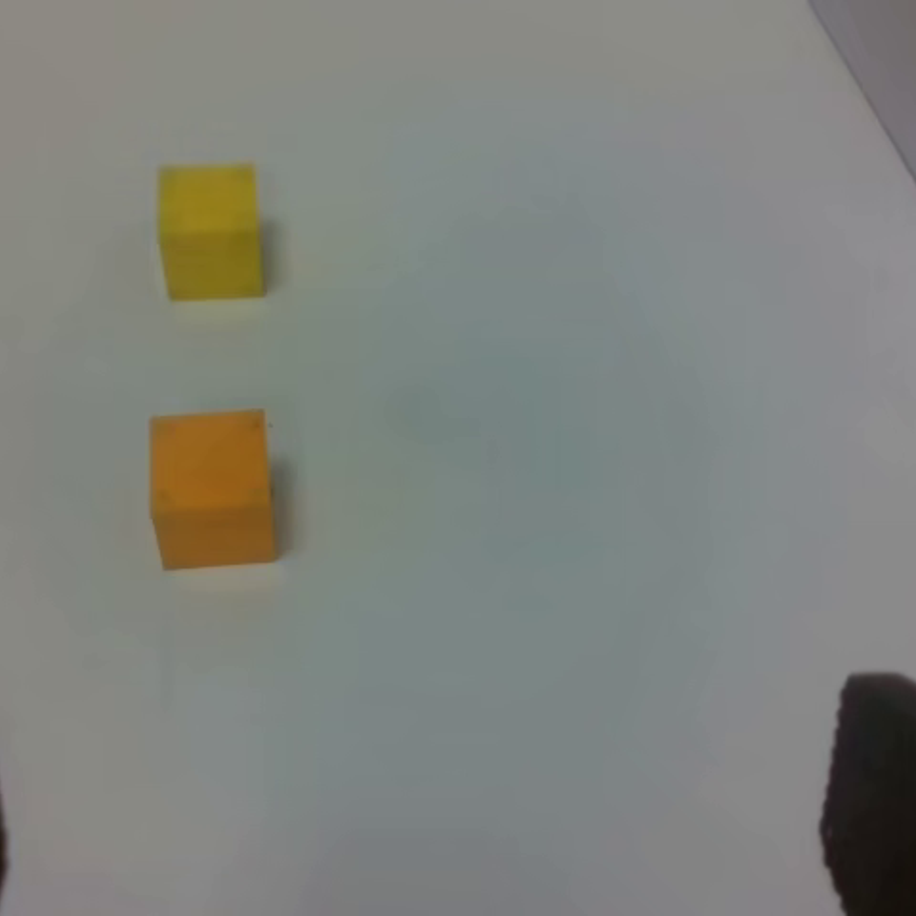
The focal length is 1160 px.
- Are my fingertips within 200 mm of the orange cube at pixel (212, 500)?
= no
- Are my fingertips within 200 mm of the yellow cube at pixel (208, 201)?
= no
